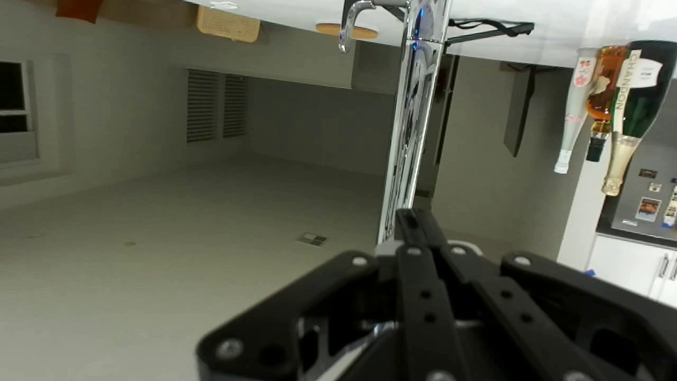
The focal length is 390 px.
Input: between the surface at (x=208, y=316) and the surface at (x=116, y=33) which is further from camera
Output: surface at (x=116, y=33)
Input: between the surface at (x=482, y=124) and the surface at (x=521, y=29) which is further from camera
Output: surface at (x=482, y=124)
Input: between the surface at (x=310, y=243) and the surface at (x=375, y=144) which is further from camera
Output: surface at (x=375, y=144)
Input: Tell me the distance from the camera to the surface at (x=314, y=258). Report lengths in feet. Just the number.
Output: 13.3
